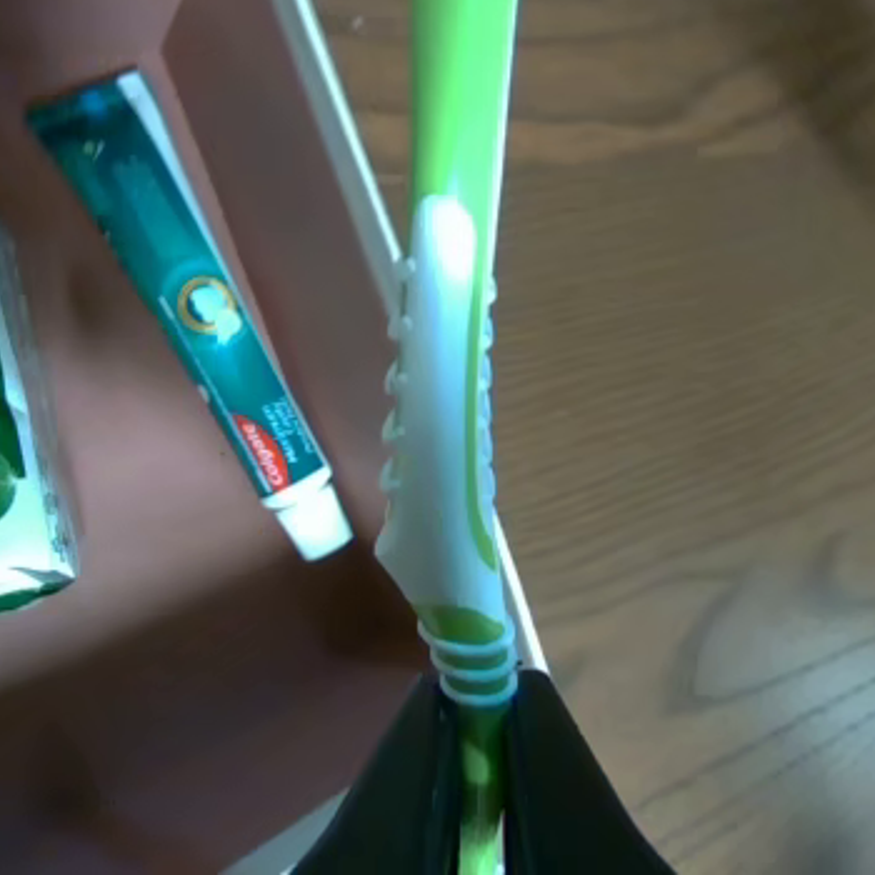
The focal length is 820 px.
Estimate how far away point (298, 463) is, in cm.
22.4
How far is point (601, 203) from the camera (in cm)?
31.8
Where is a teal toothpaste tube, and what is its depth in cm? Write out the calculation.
Pixel: (98, 126)
Edges: (81, 91), (349, 528)
Size in the image = sqrt((349 - 81)^2 + (528 - 91)^2) = 513 px
True size: about 14.2 cm
Distance from the camera = focal length * true size / size in the image = 820 * 14.2 / 513 = 22.7 cm
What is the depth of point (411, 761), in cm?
7.0
